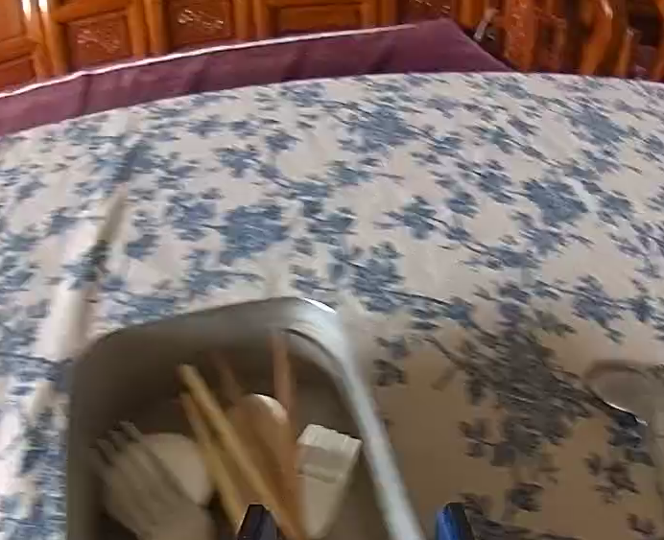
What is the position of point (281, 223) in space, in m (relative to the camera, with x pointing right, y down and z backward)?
(-0.035, -0.033, -0.412)

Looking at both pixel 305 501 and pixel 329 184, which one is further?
pixel 329 184

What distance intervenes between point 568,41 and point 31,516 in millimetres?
936

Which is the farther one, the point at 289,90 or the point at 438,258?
the point at 289,90

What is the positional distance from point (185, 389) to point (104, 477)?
6.1cm

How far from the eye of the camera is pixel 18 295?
1.196 ft

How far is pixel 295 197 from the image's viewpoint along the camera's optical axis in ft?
1.45

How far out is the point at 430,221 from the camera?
411 mm

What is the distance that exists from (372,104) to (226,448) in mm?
430

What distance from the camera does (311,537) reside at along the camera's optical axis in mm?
217

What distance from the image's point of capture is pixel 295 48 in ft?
3.58

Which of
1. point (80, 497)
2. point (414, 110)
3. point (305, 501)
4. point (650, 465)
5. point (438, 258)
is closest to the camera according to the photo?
point (80, 497)

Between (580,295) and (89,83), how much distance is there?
1.00 metres

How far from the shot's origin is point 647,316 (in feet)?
1.09

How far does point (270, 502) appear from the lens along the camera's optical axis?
0.730 feet

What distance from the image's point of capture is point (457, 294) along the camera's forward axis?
0.35m

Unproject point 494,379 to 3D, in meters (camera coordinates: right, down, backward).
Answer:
(0.085, 0.056, -0.297)

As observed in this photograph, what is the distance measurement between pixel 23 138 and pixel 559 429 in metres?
0.59

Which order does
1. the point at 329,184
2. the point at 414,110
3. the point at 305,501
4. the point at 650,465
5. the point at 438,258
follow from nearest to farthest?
the point at 305,501 < the point at 650,465 < the point at 438,258 < the point at 329,184 < the point at 414,110

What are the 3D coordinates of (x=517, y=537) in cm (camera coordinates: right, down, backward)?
(8.0, 11.2, -22.4)

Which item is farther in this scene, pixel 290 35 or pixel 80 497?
pixel 290 35

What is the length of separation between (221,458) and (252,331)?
61mm

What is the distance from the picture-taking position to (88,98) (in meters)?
0.97
